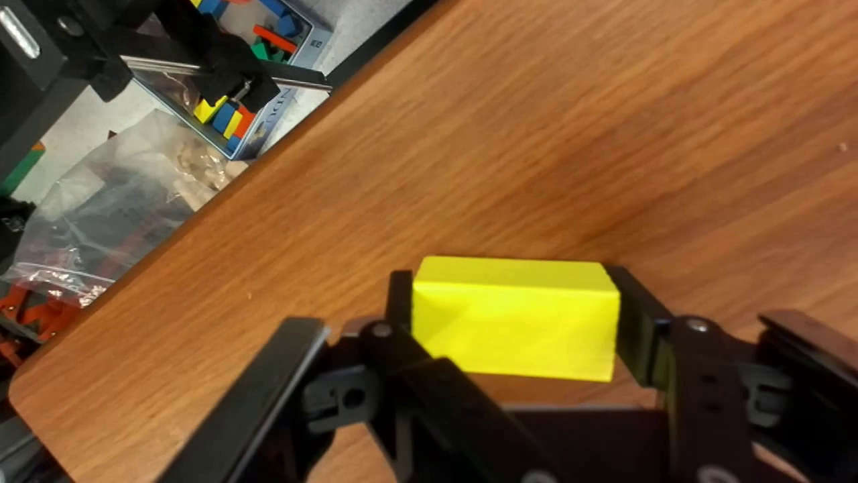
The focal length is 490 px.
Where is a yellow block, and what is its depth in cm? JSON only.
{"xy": [511, 316], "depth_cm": 15.3}
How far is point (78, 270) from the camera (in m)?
0.806
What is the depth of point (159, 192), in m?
0.977
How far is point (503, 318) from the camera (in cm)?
15.4
